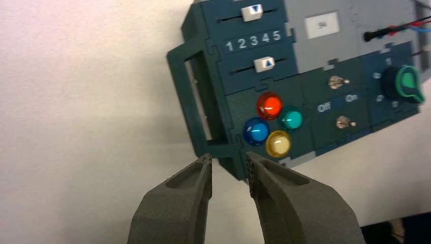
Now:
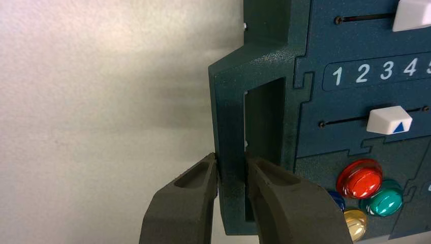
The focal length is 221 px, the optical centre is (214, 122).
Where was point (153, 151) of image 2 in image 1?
[143, 108]
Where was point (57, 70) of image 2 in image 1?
[82, 45]
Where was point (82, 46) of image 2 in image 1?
[100, 30]
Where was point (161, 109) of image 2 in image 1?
[149, 74]
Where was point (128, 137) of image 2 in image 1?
[125, 96]
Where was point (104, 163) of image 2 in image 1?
[105, 118]
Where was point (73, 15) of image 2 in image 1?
[97, 12]
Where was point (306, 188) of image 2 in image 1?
on the gripper
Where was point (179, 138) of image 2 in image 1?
[162, 97]
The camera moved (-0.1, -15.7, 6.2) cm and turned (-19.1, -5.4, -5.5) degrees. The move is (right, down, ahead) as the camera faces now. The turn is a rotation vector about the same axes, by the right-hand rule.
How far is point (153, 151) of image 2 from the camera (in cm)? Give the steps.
In image 1: (143, 108)
Lens distortion: small
Corrected for the turn = (143, 108) rotated by (19.1, 5.4, 5.5) degrees = (166, 25)
Disparity in y = 25 - 151 = -126 px
Pixels from centre = 25 - 122 = -97 px
Depth = (focal length · move down - pixels from centre · move ahead) / disparity = (221 · (-15.7) - (-97) · 6.2) / (-126) = (-3469.7 - (-601.4)) / (-126) = -2868.3 / (-126) = 22.8 cm
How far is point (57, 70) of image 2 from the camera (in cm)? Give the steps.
In image 1: (82, 45)
Lens distortion: small
Corrected for the turn = (82, 45) rotated by (19.1, 5.4, 5.5) degrees = (98, -59)
Disparity in y = -59 - 70 = -129 px
Pixels from centre = -59 - 122 = -181 px
Depth = (focal length · move down - pixels from centre · move ahead) / disparity = (221 · (-15.7) - (-181) · 6.2) / (-129) = (-3469.7 - (-1122.2)) / (-129) = -2347.5 / (-129) = 18.2 cm
